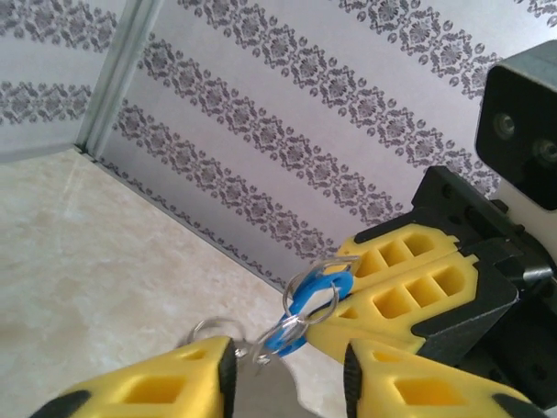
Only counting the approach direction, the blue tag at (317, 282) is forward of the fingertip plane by 2.8 centimeters.
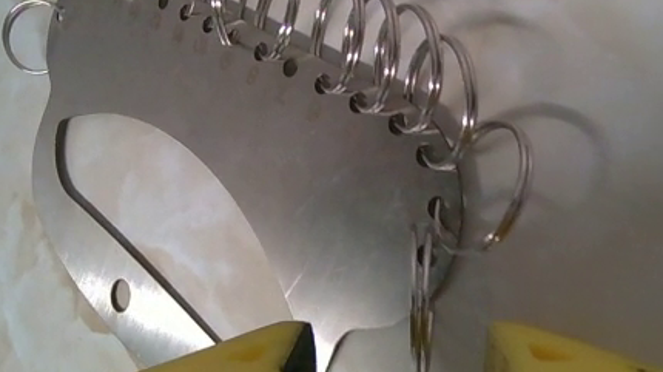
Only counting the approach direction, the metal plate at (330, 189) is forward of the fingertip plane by 3.4 centimeters.
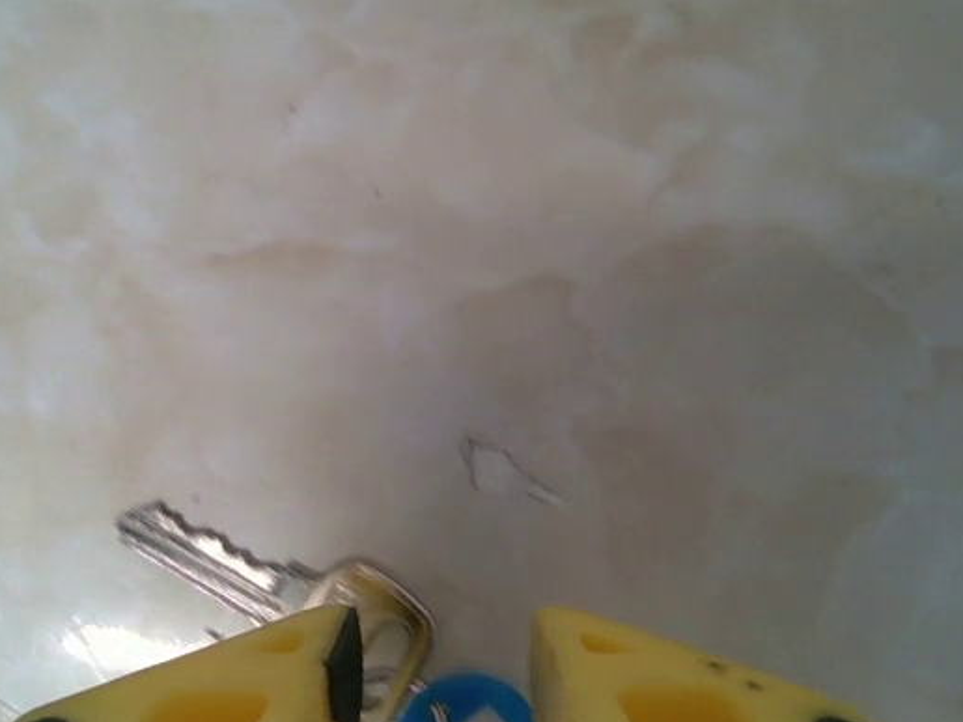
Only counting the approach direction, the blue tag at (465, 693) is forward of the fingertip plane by 1.0 centimeters.
